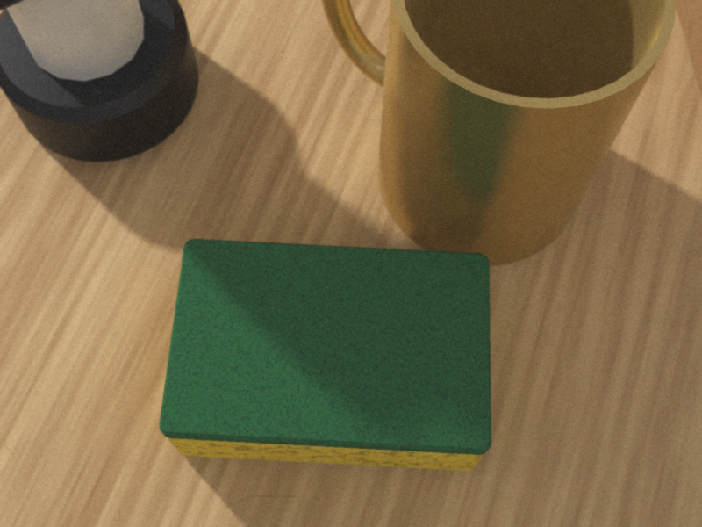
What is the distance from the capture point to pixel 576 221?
325mm

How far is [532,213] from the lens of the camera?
28.0 centimetres

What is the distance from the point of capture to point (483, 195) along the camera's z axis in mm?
268

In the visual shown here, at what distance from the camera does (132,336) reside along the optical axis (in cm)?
30.5

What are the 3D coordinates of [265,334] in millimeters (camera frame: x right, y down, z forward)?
(-27, 22, 270)

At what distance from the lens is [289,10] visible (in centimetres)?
36.2

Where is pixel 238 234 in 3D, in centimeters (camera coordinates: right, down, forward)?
(-4.2, -1.1, 32.1)

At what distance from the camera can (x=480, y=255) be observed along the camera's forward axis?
28.1 centimetres

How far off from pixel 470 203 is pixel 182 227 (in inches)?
4.37

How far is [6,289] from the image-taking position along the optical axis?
31.2 centimetres

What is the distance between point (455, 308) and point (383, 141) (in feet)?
0.209

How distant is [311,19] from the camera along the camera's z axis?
0.360m

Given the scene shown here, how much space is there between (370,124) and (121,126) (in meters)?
0.095

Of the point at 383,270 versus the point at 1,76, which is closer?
the point at 383,270

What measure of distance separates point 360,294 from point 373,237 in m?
0.050

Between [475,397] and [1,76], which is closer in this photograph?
[475,397]

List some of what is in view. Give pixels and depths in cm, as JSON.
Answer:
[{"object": "sponge", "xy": [330, 355], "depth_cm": 26.8}]
